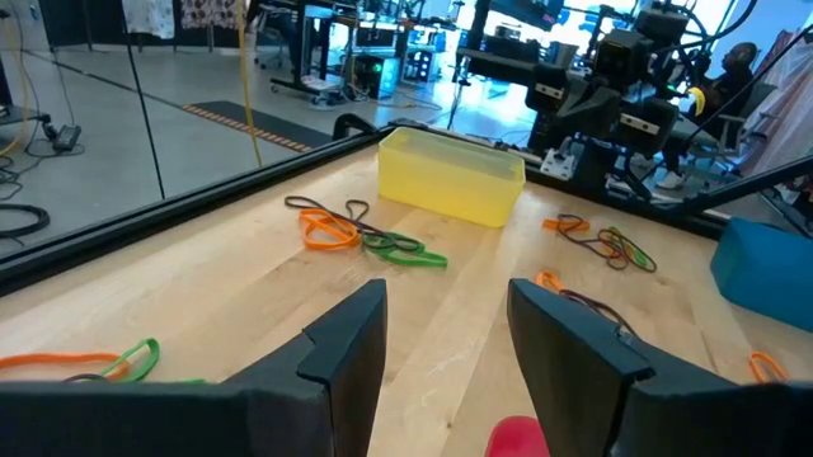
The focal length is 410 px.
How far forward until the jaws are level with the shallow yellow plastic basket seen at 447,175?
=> Around 39.9 cm to go.
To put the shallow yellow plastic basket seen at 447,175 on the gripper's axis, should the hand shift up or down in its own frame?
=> Go down.
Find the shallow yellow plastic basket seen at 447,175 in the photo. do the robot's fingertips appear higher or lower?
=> The robot's fingertips are lower in the photo.
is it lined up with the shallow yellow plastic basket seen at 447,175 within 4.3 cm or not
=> no
